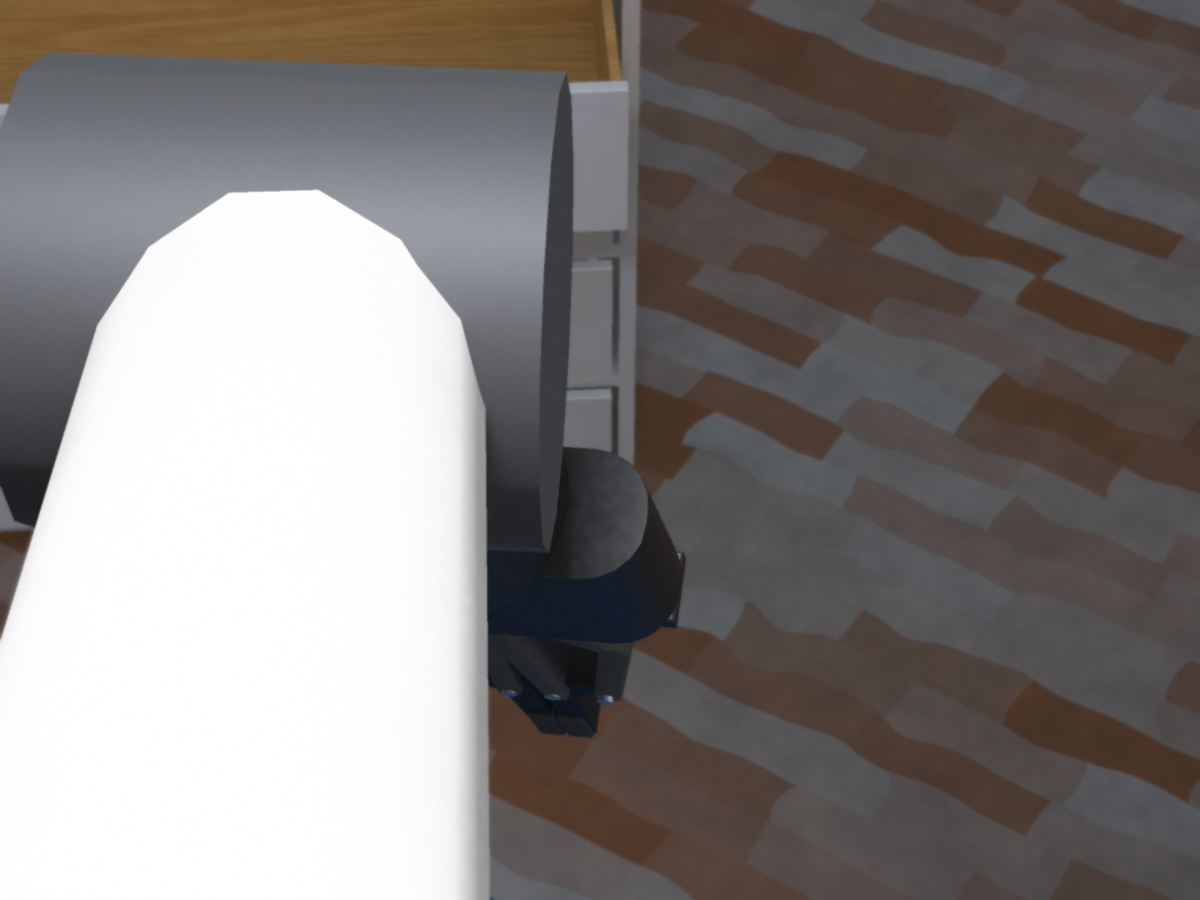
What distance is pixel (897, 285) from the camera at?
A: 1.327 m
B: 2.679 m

B

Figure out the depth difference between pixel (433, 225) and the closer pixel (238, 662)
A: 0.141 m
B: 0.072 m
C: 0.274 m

A

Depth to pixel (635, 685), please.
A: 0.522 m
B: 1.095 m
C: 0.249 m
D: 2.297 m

D

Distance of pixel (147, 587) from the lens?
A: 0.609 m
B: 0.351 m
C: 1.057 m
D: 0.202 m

B

